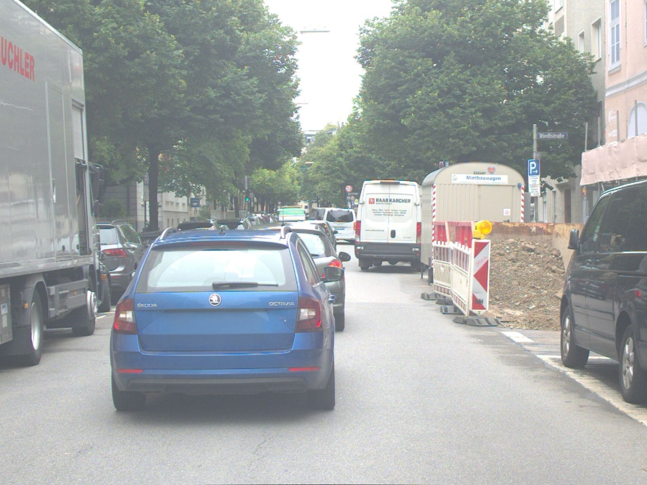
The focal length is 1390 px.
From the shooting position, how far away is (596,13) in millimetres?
50208

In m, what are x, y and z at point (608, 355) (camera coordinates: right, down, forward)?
(2.71, 1.07, 13.19)

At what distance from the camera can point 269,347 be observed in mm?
9975

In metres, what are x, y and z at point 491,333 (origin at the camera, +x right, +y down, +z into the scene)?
(2.36, 1.26, 19.42)

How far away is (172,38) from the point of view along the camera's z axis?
29438mm

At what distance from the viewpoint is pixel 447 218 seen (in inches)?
1277

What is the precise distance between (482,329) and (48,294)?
7.24 m

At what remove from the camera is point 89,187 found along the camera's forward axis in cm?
1858

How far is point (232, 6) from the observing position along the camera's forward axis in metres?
31.0

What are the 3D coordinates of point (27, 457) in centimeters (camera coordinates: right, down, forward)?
(-193, 139, 901)

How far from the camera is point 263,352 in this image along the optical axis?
391 inches

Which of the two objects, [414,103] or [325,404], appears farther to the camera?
[414,103]

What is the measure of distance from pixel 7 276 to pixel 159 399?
329 cm

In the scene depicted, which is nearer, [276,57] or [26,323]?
[26,323]

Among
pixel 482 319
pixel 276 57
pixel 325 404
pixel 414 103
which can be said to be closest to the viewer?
pixel 325 404

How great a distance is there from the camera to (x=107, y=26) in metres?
28.8

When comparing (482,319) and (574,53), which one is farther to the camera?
(574,53)

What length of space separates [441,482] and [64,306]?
8796 mm

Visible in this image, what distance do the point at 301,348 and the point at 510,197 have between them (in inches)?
901

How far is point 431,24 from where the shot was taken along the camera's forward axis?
4573cm

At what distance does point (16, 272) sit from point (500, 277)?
9064 millimetres

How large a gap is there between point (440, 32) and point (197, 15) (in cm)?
1595

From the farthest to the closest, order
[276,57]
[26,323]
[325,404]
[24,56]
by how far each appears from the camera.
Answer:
[276,57]
[26,323]
[24,56]
[325,404]
